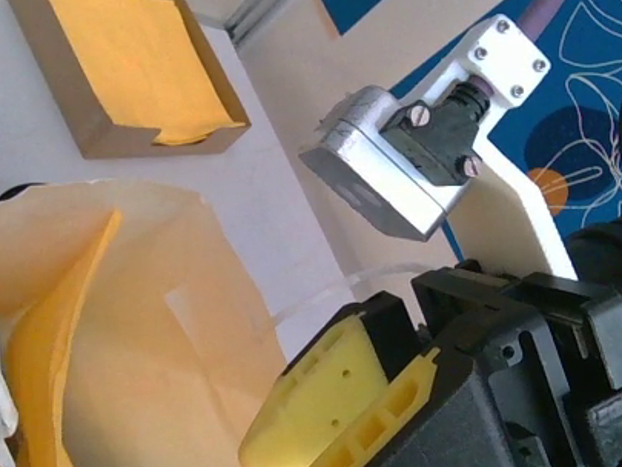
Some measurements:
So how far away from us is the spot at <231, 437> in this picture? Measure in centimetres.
Approximately 28.7cm.
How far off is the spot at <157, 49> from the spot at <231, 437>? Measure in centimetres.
Approximately 53.2cm.
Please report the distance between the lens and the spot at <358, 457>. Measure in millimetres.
Approximately 144mm.
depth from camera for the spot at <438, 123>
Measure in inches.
Approximately 6.1in.
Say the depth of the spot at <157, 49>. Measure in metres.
Approximately 0.698m.
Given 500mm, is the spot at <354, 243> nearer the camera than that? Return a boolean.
False
